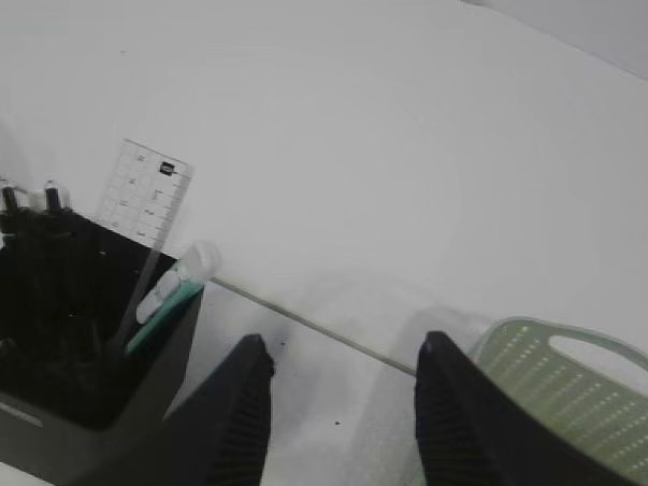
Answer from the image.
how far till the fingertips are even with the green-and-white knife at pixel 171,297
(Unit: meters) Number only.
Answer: 0.089
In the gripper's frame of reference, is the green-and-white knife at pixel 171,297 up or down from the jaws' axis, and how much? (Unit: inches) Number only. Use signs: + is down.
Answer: 1.5
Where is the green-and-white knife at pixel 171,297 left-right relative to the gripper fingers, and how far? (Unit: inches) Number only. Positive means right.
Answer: -2.7
